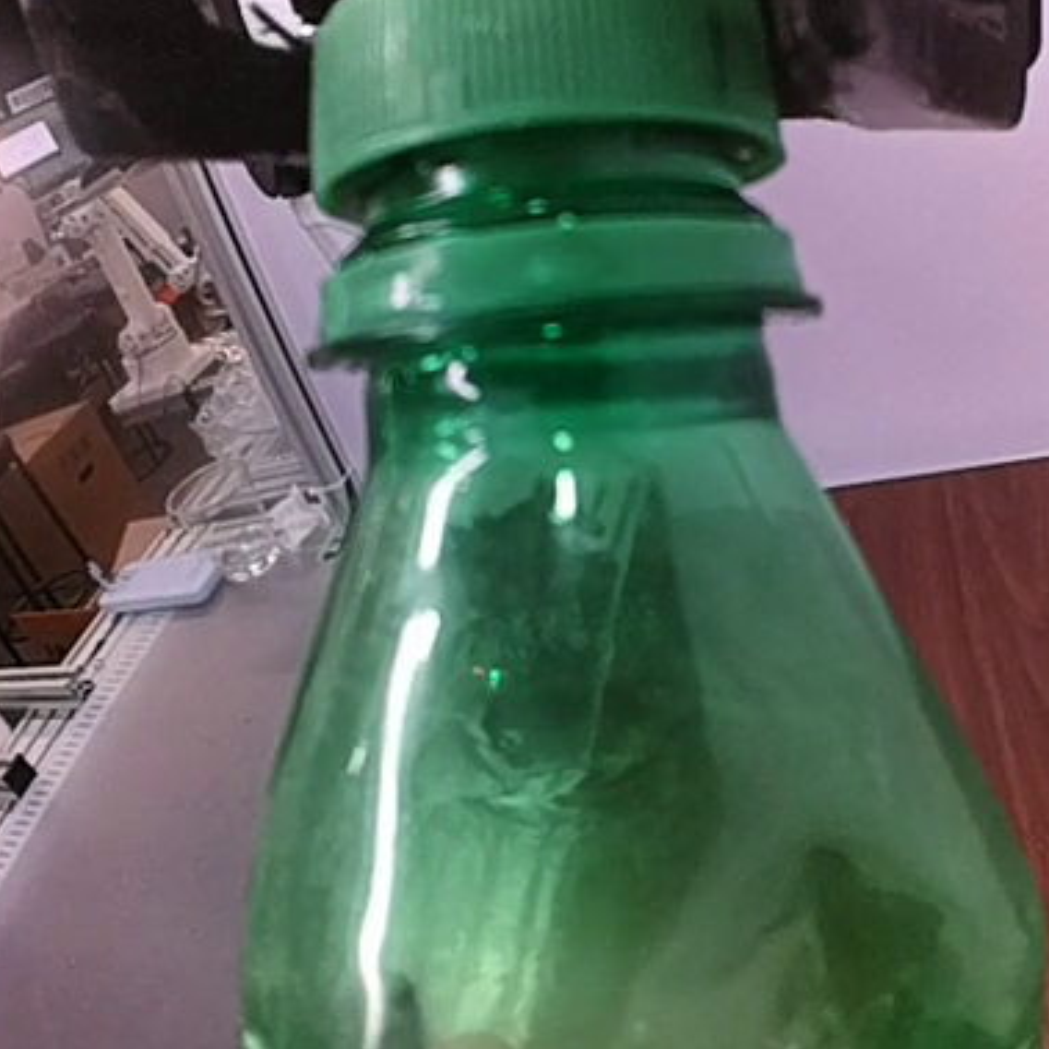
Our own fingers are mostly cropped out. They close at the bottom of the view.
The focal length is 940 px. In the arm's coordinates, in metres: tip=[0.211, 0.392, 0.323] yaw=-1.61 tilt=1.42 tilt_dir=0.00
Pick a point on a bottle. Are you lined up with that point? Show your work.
Bottle: pixel (629, 804)
Spot straight below the gripper: below the picture
Offset right in the picture ≈ 0.012 m
Offset up in the picture ≈ -0.018 m (measured in the arm's xy plane; from this camera angle, the point appears above the landing spot)
Picture right, in the arm's axes = (cos(yaw), sin(yaw)) = (cos(-1.61), sin(-1.61)) = (-0.039, -0.999)
Picture up, in the arm's axes = (-sin(yaw), cos(yaw)) = (0.999, -0.039)
Move = offset right × picture right + offset up × picture up = 0.012 × (-0.039, -0.999) + (-0.018) × (0.999, -0.039) = (-0.018, -0.011) m
Target = tip + move = (0.211, 0.392) + (-0.018, -0.011) = (0.193, 0.381) m
Length of the move = √((-0.018)² + (-0.011)²) = 0.021 m
Lined up (within 0.02 m)? 0.021 ≥ 0.02, so no
